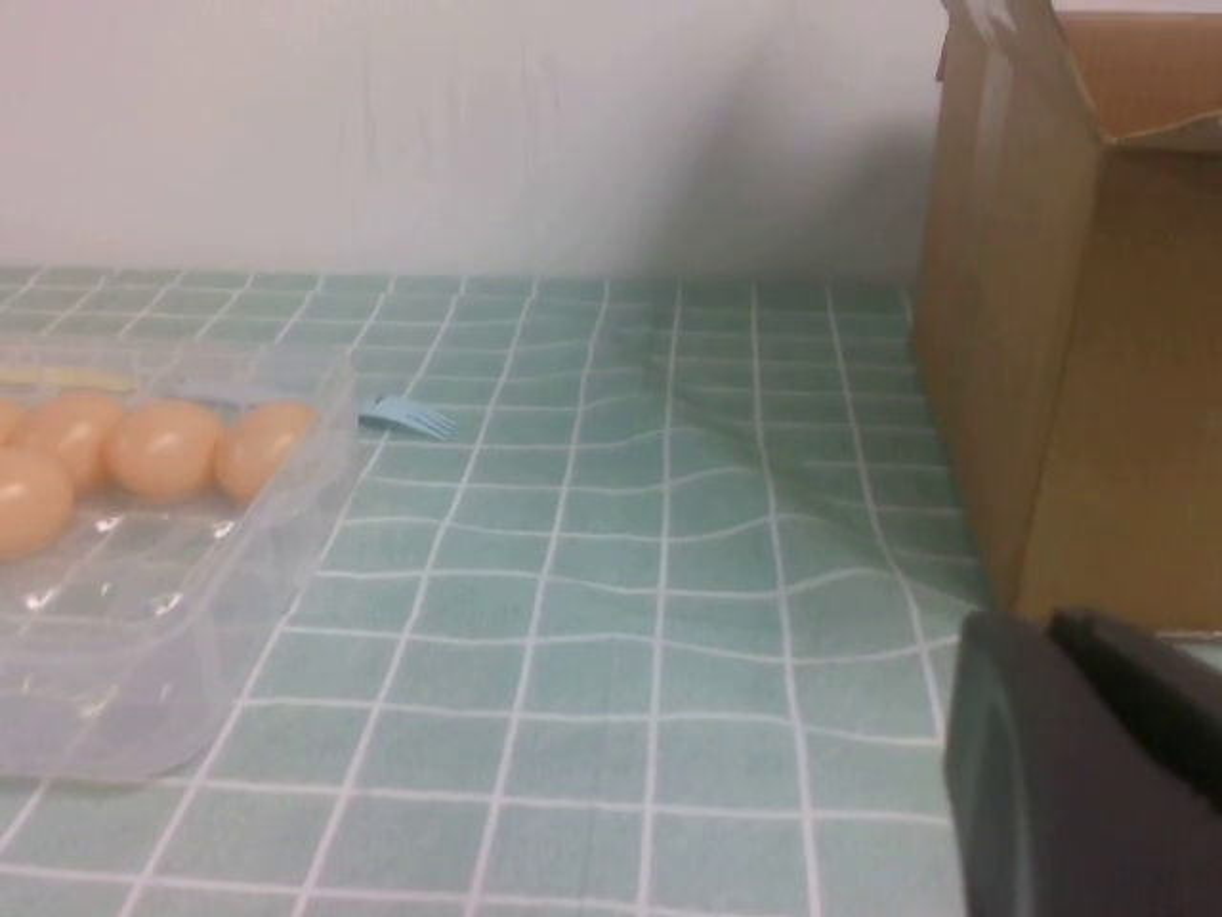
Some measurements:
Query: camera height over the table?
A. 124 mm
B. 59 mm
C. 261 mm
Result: C. 261 mm
